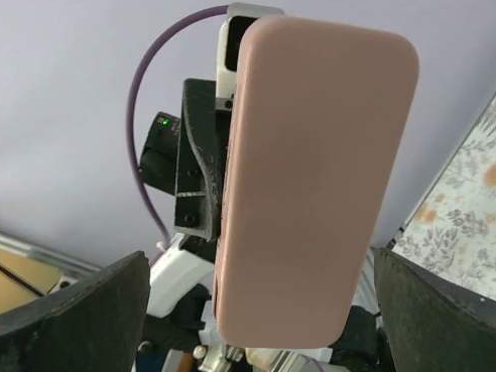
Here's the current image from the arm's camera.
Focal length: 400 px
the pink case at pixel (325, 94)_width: 0.066 m
